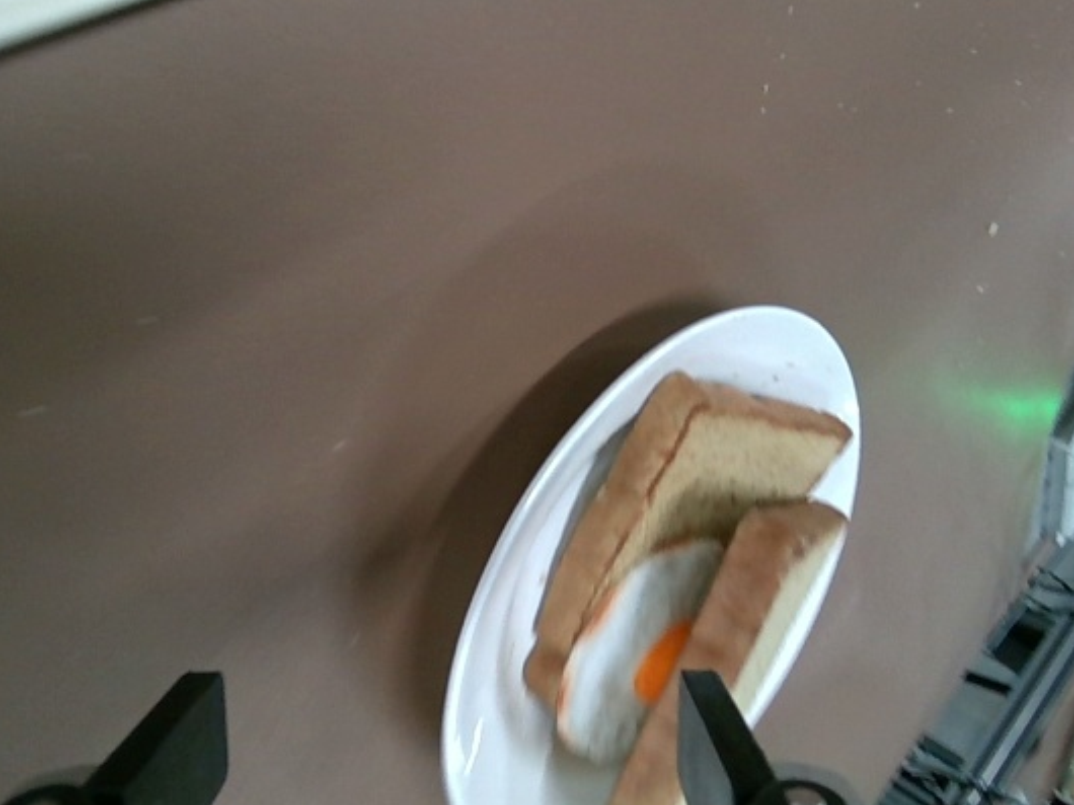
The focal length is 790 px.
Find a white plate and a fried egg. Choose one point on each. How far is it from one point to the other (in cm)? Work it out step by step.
White plate: pixel (525, 799), depth ≈ 27.3 cm
Fried egg: pixel (625, 655), depth ≈ 27.0 cm
Offset across the image ≈ 6.2 cm
Depth offset = 27.3 - 27.0 = 0.3 cm
Straight-line distance = sqrt(offset across the image^2 + depth offset^2) = sqrt(6.2^2 + 0.3^2) = 6.2 cm
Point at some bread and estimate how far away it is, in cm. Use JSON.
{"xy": [783, 544], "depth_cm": 24.9}
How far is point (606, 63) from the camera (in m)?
0.230
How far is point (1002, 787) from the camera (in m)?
1.189
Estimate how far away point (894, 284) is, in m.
0.393
